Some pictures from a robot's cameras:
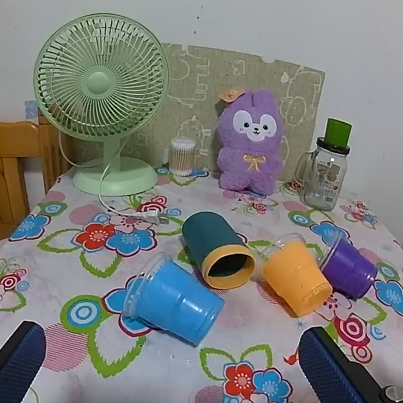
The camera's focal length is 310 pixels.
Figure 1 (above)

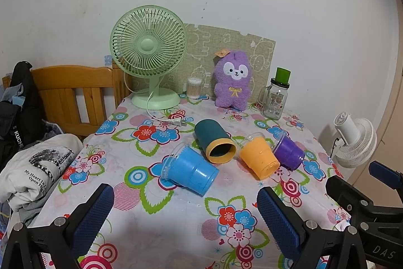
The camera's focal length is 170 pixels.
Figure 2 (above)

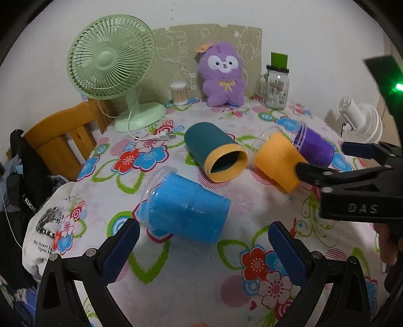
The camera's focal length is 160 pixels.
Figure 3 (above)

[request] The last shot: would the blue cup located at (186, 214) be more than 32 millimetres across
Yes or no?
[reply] Yes.
